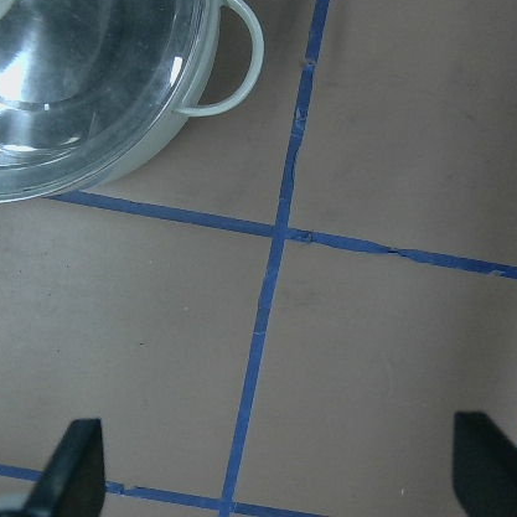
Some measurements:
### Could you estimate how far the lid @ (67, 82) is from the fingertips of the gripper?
~28.1 cm

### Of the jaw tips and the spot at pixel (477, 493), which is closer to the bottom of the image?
the spot at pixel (477, 493)

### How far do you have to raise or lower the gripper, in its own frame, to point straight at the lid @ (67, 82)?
up 12.2 cm

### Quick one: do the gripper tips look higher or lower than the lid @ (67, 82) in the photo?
lower

